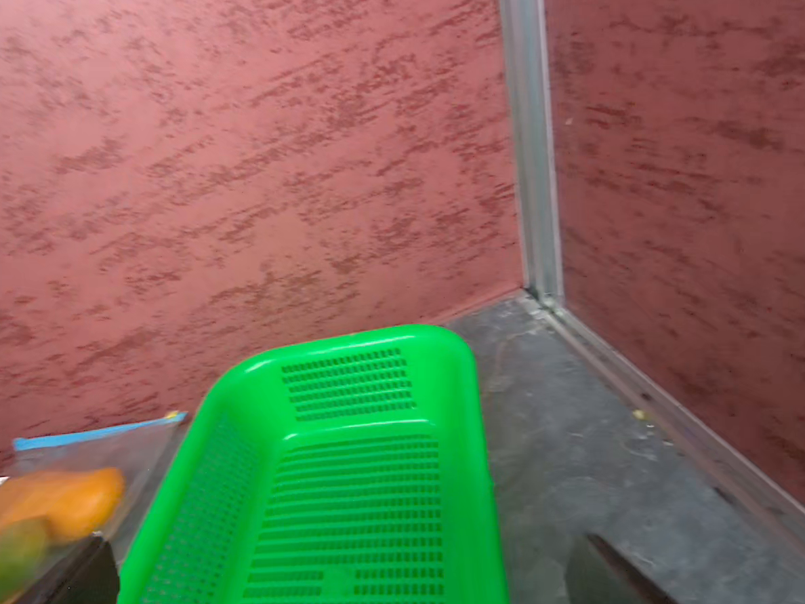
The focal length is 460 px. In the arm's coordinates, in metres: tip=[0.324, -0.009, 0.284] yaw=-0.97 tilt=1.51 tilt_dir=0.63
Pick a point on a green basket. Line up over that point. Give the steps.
Green basket: pixel (315, 591)
Where the gripper would land: below the image
Error right in the image ≈ -0.112 m
Error up in the image ≈ 0.155 m
Image right, in the arm's axes = (cos(yaw), sin(yaw)) = (cos(-0.97), sin(-0.97)) = (0.565, -0.825)
Image up, in the arm's axes = (-sin(yaw), cos(yaw)) = (0.825, 0.565)
Move = error right * image right + error up * image up = -0.112 * (0.565, -0.825) + 0.155 * (0.825, 0.565) = (0.065, 0.180) m
Goal = tip + move = (0.324, -0.009) + (0.065, 0.180) = (0.389, 0.171) m
Distance to move = sqrt(0.065^2 + 0.180^2) = 0.191 m
Already lined up (within 0.02 m)? 0.191 >= 0.02, so no
